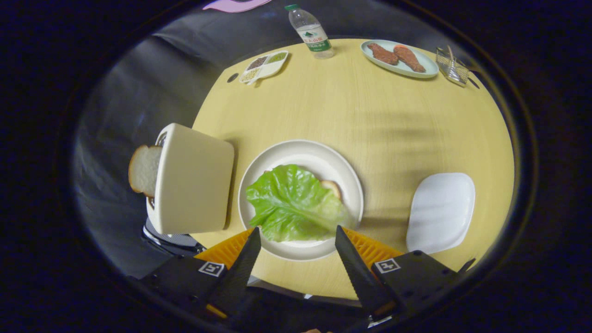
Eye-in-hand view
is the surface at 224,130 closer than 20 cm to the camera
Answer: no
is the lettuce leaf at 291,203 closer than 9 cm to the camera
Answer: no
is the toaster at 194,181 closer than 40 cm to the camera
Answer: yes
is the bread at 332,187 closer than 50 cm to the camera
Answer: yes
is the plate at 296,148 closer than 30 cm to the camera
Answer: yes
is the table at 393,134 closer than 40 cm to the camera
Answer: yes
